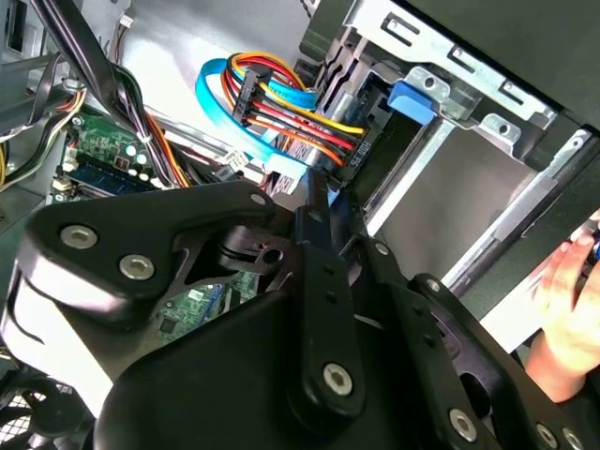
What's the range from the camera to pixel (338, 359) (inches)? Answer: Looks like 2.7 in.
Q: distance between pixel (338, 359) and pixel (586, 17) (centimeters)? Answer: Close to 12.3 cm.
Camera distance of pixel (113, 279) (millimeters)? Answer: 65 mm or so.
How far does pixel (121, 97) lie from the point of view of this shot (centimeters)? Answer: I'd say 20.9 cm.
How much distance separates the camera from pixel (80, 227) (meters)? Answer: Approximately 0.071 m.
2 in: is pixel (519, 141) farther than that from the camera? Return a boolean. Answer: true
